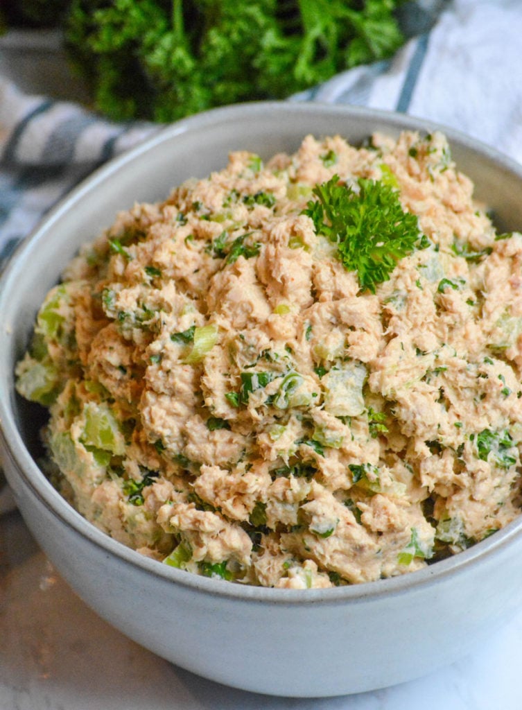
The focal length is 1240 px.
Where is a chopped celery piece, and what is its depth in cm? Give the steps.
Position in the image: (53, 313)
Edge pixels: (47, 337), (61, 284)
Size in the image = √((61 - 47)² + (337 - 284)²) = 55 px
True size ≈ 1.7 cm
Distance from the camera = focal length · true size / size in the image = 1240 · 1.7 / 55 = 38.3 cm
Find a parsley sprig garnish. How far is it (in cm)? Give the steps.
Position in the image: (365, 228)
Edge pixels: (317, 185), (399, 259)
Size in the image = √((399 - 317)² + (259 - 185)²) = 110 px
True size ≈ 3.2 cm
Distance from the camera = focal length · true size / size in the image = 1240 · 3.2 / 110 = 36.1 cm
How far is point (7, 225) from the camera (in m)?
0.54
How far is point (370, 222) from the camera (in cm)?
35.1
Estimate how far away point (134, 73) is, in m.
0.56
